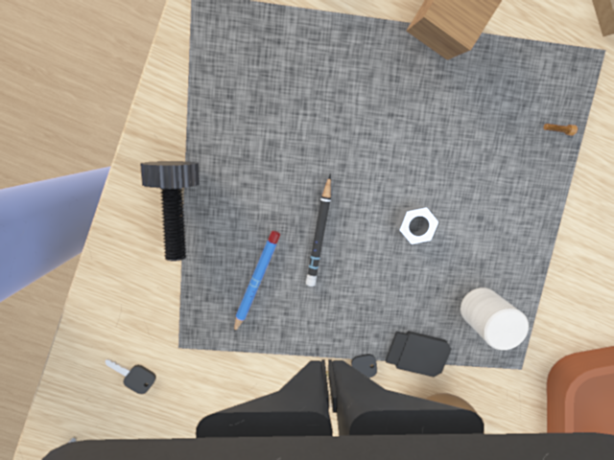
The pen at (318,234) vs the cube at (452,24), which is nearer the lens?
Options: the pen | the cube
the cube
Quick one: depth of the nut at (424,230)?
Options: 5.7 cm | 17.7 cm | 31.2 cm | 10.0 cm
31.2 cm
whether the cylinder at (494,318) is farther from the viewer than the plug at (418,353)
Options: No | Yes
No
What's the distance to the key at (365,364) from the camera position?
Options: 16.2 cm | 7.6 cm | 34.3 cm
34.3 cm
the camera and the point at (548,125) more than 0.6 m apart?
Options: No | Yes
No
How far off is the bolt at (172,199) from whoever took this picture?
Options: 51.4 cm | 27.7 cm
27.7 cm
